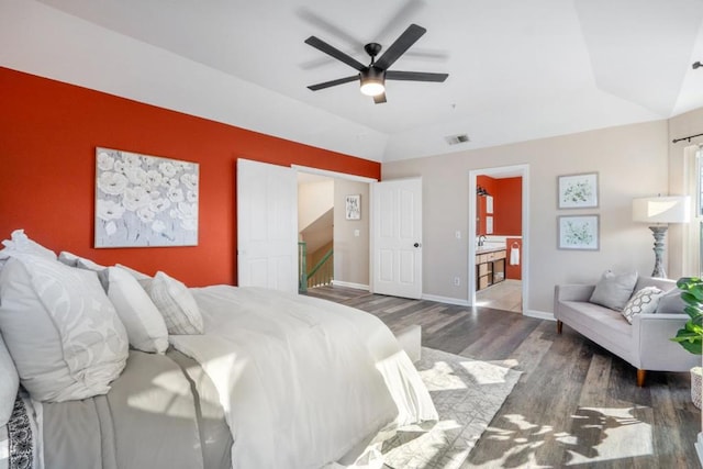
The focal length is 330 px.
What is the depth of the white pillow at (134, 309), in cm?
144.1
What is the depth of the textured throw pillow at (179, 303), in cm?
164.5
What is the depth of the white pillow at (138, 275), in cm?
191.7
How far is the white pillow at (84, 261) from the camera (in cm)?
183.4
